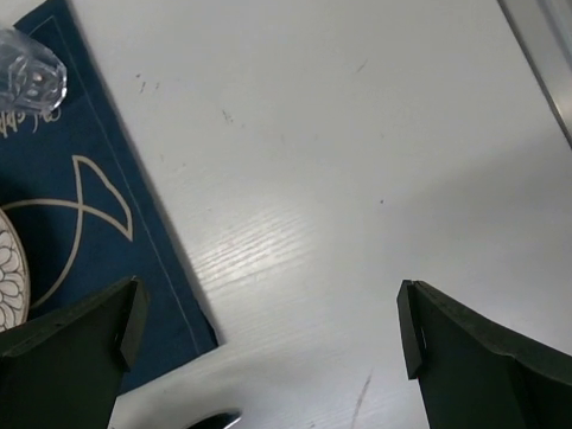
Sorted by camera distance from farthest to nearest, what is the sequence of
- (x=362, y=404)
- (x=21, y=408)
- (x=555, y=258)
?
(x=362, y=404)
(x=555, y=258)
(x=21, y=408)

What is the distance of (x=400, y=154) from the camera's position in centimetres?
38.3

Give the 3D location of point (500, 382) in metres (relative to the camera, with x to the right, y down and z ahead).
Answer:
(0.039, 0.030, 0.082)

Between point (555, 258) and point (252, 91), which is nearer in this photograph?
point (555, 258)

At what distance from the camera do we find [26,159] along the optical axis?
45.7cm

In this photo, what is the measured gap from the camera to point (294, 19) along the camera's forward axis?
15.73 inches

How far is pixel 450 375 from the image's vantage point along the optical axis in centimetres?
10.8

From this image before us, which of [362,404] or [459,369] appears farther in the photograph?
[362,404]

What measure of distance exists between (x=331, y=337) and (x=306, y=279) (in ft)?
0.178

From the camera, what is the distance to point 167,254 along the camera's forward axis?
1.388 feet

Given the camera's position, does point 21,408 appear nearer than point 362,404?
Yes

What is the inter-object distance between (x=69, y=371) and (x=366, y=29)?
0.359m

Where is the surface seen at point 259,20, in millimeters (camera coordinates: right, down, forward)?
(-23, -167, 406)

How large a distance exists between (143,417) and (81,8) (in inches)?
15.47

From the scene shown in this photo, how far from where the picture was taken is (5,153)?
1.517 ft

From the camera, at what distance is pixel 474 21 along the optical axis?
1.206ft

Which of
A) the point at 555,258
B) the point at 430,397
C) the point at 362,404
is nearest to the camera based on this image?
the point at 430,397

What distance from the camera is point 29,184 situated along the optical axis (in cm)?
45.8

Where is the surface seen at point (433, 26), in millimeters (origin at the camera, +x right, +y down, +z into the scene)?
(118, -151, 376)

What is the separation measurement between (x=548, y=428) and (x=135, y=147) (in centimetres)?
41.9

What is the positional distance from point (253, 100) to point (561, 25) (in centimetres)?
25.0

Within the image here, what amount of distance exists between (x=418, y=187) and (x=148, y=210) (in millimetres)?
239

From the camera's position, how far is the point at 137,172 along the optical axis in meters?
0.430
